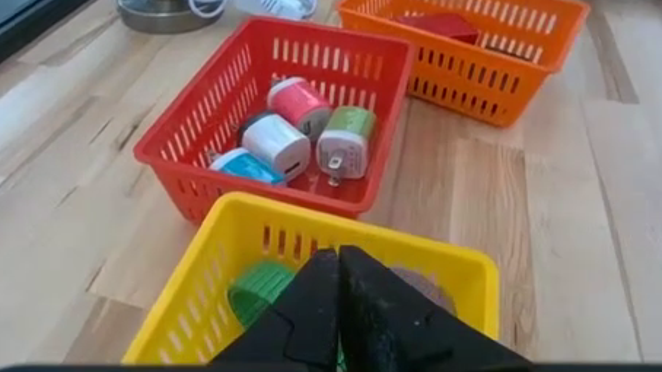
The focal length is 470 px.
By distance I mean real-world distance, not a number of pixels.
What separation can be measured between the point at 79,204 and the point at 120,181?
2.7 cm

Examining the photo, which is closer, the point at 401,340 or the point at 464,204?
the point at 401,340

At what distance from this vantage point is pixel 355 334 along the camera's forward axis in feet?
0.287

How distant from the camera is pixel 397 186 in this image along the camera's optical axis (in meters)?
0.289

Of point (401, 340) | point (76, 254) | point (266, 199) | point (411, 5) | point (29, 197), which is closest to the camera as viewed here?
point (401, 340)

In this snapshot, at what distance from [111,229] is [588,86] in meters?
0.359

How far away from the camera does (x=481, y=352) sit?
0.062m

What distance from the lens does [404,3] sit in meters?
0.405

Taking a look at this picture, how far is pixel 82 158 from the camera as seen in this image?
289 mm

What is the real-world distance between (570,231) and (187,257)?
0.693 feet

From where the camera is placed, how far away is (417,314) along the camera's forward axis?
0.073 metres

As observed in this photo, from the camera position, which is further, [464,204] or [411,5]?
[411,5]

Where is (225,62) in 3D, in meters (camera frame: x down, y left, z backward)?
(-0.076, 0.065, -0.285)

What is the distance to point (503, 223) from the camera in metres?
0.273

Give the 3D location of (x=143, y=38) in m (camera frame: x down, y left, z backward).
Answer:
(-0.127, 0.162, -0.397)

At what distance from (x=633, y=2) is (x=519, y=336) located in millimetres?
433

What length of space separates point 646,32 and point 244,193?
43.7cm

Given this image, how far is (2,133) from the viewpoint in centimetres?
30.0

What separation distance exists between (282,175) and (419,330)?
0.192 m

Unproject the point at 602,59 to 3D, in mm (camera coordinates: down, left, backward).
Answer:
(-107, -228, -412)

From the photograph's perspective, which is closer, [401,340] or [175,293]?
[401,340]

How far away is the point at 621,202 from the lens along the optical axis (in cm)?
29.2

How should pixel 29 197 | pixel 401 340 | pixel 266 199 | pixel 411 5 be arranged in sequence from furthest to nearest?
pixel 411 5 > pixel 29 197 > pixel 266 199 > pixel 401 340
